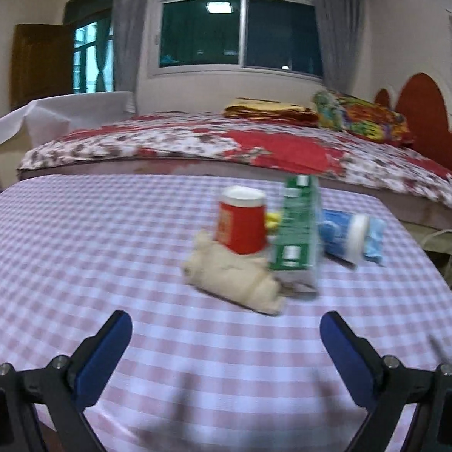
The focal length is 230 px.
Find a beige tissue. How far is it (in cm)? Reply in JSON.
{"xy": [238, 278], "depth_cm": 22.1}
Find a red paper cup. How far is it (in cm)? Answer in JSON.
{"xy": [242, 230], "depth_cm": 25.5}
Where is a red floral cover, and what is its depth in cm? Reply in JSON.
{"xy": [324, 152], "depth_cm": 52.8}
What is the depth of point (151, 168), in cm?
57.0
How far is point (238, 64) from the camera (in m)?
1.62
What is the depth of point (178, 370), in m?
0.17
